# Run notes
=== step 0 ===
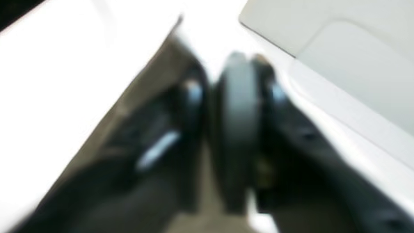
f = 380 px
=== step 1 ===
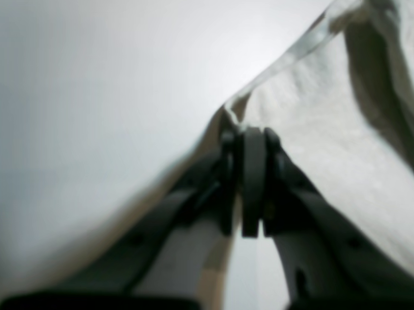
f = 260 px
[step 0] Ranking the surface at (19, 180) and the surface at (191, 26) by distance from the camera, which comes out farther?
the surface at (191, 26)
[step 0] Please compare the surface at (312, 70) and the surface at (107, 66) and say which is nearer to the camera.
the surface at (107, 66)
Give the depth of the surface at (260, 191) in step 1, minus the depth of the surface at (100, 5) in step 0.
-15.9 inches
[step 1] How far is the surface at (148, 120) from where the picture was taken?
approx. 4.9 inches
